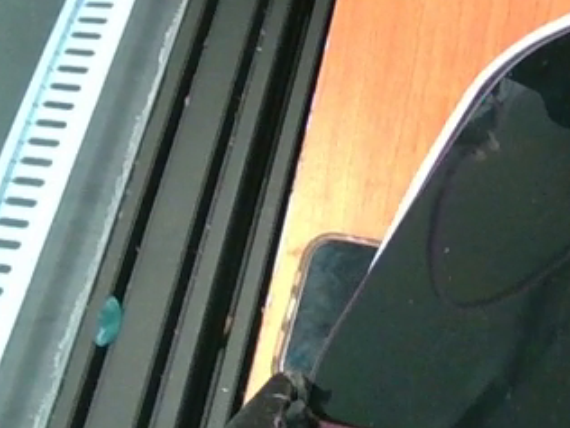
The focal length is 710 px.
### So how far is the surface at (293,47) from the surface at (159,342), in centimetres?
16.4 centimetres.

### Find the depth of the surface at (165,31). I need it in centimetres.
39.5 centimetres.

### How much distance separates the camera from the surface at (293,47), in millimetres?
378 millimetres.

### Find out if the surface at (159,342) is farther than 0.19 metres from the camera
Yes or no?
Yes.

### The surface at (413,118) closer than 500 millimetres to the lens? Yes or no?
Yes.

